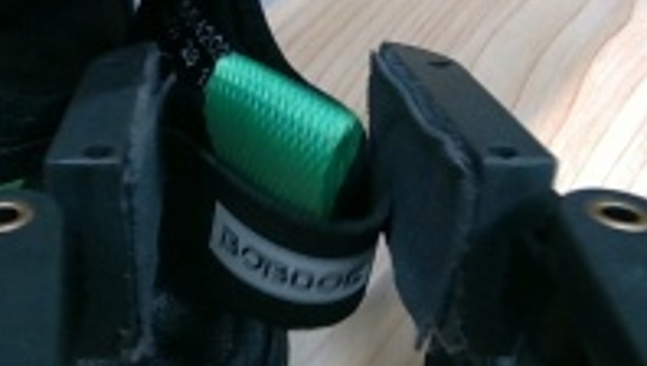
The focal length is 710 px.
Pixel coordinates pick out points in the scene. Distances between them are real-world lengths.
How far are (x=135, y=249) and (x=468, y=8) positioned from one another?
18.4cm

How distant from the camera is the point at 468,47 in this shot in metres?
0.228

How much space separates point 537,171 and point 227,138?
0.135 feet

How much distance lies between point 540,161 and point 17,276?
56 mm

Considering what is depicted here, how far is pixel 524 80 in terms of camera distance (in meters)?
0.229

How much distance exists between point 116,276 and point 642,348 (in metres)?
0.051

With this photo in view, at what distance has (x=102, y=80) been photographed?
0.092m

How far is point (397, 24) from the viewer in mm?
224

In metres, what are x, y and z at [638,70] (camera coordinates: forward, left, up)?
(0.245, -0.101, 0.037)

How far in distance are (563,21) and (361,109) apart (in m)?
0.087

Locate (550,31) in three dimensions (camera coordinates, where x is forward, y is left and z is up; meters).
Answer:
(0.243, -0.073, 0.050)

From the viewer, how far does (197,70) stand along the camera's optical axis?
103mm

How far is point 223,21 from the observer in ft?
0.346

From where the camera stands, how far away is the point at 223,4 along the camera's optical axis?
0.105m

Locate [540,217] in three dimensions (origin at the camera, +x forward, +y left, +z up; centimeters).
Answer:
(8.4, -2.4, -0.4)

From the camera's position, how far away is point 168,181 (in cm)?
9.9

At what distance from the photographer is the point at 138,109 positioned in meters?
0.086
